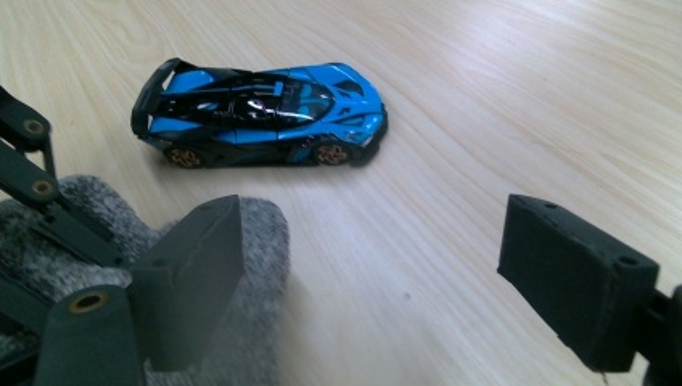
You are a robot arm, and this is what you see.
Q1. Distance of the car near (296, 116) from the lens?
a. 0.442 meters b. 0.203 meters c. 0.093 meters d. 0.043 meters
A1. b. 0.203 meters

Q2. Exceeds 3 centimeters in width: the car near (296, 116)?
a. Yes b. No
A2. a. Yes

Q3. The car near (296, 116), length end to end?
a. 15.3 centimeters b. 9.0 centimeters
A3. a. 15.3 centimeters

